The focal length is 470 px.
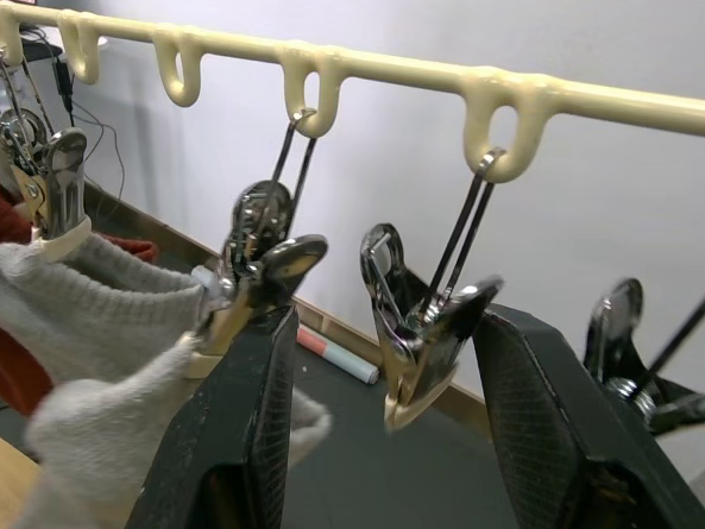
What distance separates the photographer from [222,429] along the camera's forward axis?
0.206ft

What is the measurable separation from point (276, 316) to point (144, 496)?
0.041 m

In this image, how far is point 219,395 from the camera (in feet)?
0.226

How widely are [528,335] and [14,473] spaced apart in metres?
0.308

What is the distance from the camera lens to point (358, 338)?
1.012m

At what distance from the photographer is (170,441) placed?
6.4 cm

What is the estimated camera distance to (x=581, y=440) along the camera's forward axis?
0.201ft

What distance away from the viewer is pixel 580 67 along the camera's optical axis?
0.699 m

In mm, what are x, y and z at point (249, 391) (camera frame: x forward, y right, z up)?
(68, -15, -19)

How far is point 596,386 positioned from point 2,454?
32.6 centimetres

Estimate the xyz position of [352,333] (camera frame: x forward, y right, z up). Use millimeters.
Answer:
(1010, 0, -150)

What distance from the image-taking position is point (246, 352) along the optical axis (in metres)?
0.078

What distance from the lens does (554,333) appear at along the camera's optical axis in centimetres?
8.0

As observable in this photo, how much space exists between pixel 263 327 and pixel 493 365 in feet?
0.146
